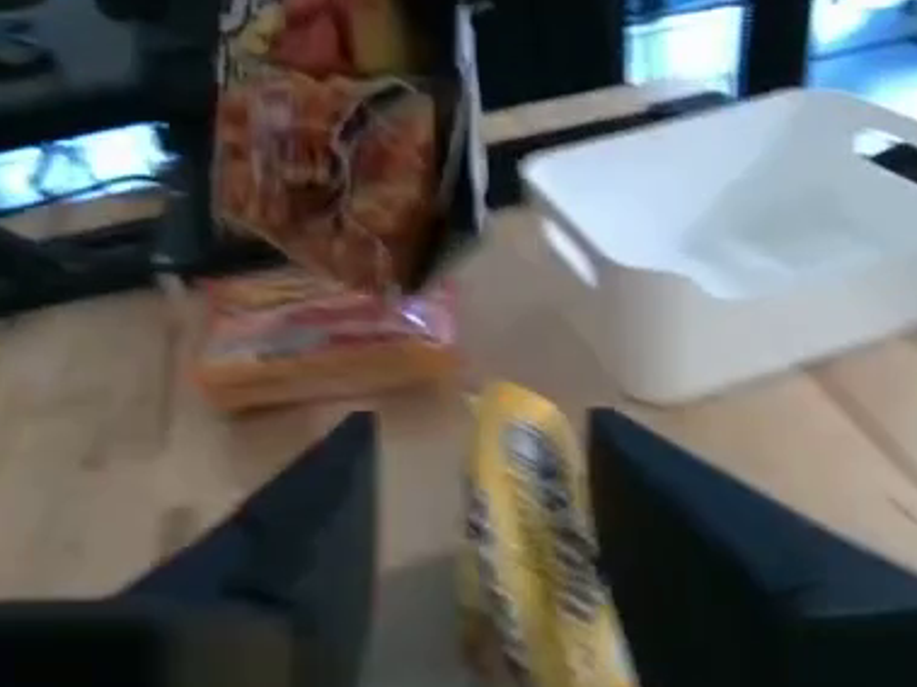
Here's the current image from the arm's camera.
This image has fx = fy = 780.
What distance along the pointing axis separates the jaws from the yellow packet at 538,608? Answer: About 3.9 centimeters
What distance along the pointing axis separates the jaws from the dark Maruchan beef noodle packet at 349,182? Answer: About 5.0 centimeters
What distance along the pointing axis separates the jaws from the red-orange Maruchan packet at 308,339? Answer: About 26.2 centimeters
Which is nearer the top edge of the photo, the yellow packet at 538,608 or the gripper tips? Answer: The gripper tips
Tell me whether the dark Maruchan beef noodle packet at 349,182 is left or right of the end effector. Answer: Left
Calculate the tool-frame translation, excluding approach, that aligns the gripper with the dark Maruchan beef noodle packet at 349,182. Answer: Left by 2.4 centimeters, then up by 2.6 centimeters
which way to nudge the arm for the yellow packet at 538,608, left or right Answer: Right
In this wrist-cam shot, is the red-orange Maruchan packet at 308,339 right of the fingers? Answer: No
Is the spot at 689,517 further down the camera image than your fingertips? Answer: Yes
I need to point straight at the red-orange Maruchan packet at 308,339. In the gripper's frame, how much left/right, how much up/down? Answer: Left by 6.7 centimeters, then down by 9.7 centimeters
